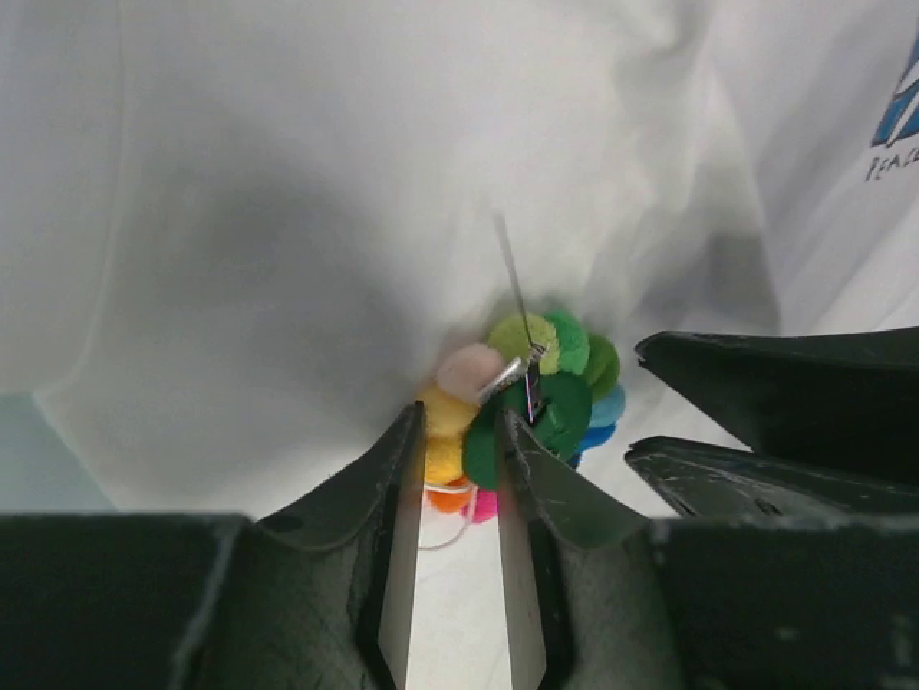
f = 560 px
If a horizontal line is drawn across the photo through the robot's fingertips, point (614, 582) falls below it.
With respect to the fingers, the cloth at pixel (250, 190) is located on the left.
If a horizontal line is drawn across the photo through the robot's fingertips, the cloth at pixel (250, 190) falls above it.
